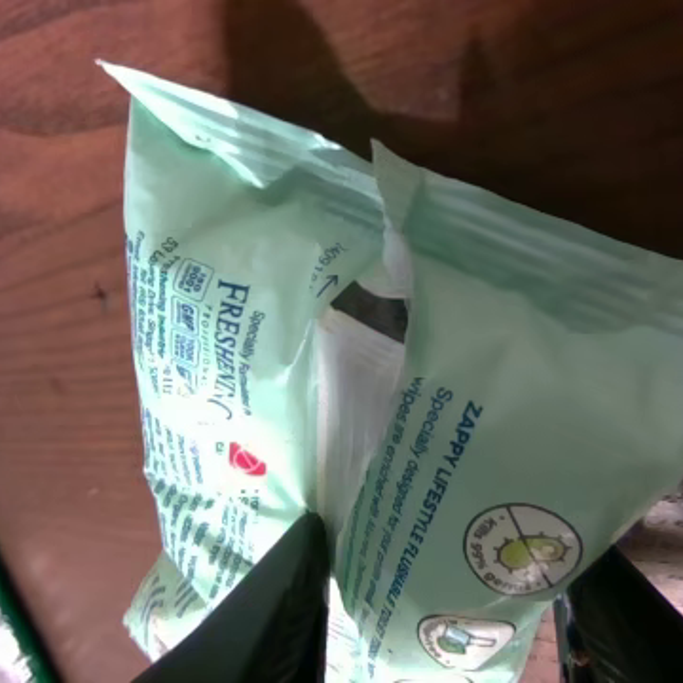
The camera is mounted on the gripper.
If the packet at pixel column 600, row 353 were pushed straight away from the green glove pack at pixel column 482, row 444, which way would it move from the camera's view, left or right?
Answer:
right
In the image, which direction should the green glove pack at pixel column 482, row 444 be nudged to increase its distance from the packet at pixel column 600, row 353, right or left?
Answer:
left
